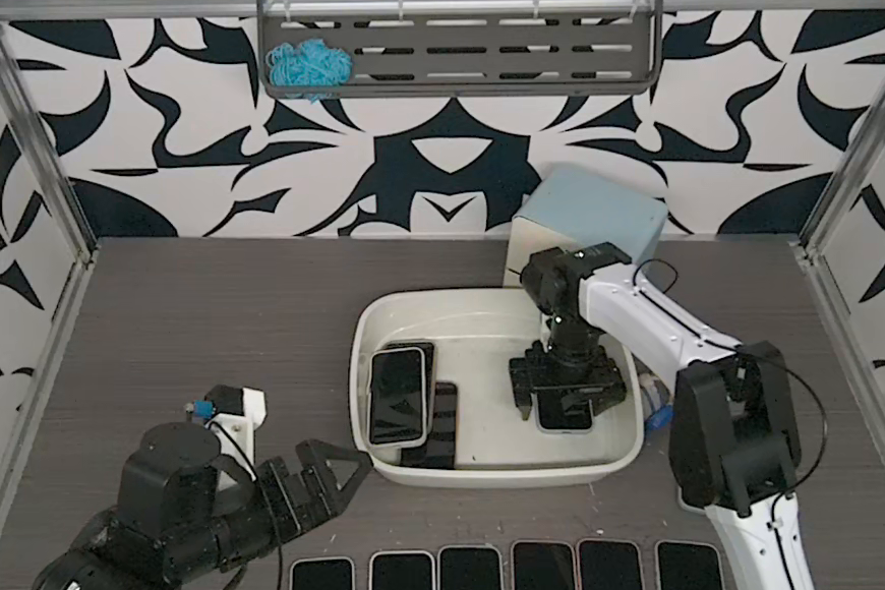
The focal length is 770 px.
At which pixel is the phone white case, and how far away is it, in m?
(402, 584), 0.877 m
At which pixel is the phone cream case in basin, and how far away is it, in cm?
(398, 376), 106.1 cm
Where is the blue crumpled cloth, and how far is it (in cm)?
(311, 65), 92.3 cm
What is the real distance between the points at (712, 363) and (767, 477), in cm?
10.5
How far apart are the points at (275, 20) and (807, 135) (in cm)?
77.1
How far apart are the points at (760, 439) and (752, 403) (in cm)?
3.9
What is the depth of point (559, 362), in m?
0.912
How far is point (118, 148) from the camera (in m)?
1.138
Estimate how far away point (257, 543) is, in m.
0.621
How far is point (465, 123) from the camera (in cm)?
110.1
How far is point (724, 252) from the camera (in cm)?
125.1
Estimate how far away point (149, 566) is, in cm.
54.0
